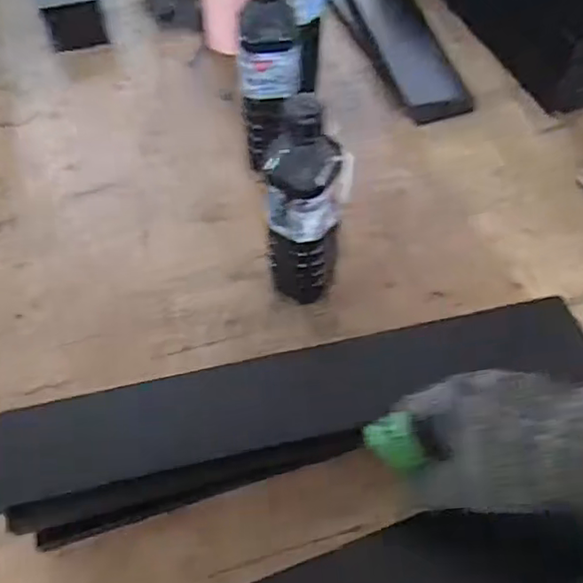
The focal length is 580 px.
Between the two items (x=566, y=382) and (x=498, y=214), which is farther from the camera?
(x=498, y=214)

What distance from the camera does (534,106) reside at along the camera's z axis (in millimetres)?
778

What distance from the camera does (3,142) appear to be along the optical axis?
72.9 centimetres

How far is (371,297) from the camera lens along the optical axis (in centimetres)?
62.5

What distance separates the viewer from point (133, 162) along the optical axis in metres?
0.755

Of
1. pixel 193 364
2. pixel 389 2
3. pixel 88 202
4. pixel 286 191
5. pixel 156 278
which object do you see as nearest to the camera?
pixel 286 191

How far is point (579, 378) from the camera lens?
520 mm

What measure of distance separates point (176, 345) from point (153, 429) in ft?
0.284

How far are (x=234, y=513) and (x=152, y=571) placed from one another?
0.083m

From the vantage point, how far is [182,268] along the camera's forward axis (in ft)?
2.099

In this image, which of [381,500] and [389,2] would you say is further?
[389,2]

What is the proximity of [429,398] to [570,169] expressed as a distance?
461mm

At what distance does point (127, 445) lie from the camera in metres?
0.543

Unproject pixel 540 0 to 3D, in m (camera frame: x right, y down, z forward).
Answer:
(0.297, -0.339, 0.772)

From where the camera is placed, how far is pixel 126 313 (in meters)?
0.605

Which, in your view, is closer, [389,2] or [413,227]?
[413,227]

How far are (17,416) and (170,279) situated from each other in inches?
8.79

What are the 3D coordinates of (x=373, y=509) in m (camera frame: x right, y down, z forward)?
(0.064, 0.171, 0.435)

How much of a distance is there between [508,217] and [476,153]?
10.5cm

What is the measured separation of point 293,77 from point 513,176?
281 mm

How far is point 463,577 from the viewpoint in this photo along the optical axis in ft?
1.396

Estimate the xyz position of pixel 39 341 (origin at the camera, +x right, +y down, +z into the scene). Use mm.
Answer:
(-256, 53, 582)

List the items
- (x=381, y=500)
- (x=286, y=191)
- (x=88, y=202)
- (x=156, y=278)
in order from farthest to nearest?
(x=88, y=202) > (x=156, y=278) > (x=286, y=191) > (x=381, y=500)
